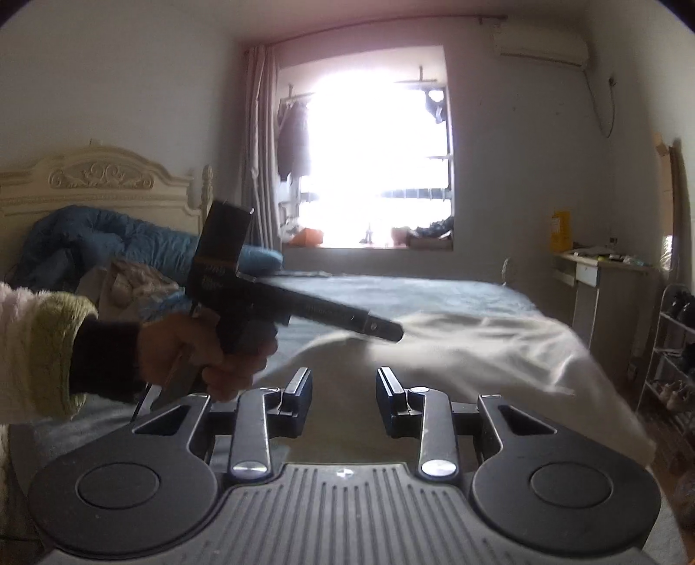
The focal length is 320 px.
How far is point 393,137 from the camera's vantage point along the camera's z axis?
8.808 feet

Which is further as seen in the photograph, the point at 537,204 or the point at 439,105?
the point at 439,105

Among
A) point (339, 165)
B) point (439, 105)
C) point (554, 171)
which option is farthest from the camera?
point (339, 165)

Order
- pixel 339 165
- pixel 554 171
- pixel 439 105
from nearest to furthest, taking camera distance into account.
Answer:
pixel 554 171, pixel 439 105, pixel 339 165

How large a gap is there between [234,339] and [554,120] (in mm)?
2520

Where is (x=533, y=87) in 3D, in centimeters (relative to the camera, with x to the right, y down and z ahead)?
(138.8, -155.9, 171.3)

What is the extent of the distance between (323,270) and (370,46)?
76.21 inches

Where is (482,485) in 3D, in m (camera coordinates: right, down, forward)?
(0.026, 0.036, 0.051)

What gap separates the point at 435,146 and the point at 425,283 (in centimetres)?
184.9

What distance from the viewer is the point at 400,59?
2.17m

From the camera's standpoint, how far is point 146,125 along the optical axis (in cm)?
160.1

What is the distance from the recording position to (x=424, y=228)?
8.165 ft

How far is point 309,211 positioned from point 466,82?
1911 millimetres

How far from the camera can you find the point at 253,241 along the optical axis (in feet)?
8.04

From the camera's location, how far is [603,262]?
3.780ft

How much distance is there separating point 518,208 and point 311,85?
2215 millimetres

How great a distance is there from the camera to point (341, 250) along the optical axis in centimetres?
249.6

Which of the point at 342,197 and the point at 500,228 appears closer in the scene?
the point at 500,228

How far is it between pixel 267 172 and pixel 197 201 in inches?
25.16

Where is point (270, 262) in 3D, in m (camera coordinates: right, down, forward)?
(-0.424, -0.212, 1.834)

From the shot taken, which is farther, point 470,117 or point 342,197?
point 342,197

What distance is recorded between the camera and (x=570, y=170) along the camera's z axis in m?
1.71

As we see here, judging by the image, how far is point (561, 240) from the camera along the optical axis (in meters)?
1.70
